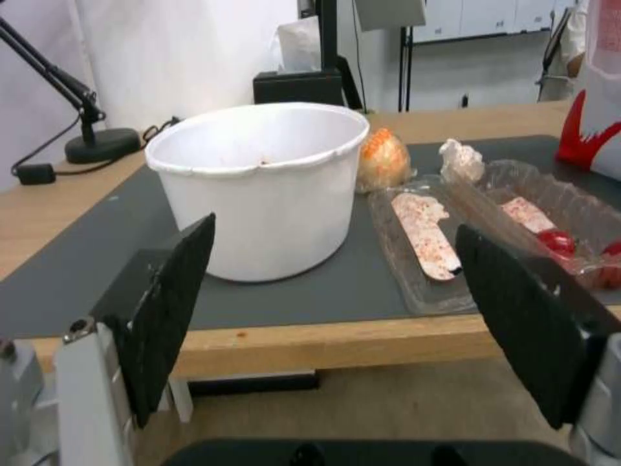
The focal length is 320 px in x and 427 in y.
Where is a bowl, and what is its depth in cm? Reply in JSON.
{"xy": [283, 144], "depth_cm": 42.1}
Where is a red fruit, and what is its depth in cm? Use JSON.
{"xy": [559, 241], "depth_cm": 26.4}
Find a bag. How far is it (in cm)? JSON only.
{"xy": [589, 146], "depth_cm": 42.3}
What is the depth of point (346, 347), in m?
0.24
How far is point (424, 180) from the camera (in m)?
0.41
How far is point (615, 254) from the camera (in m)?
0.25
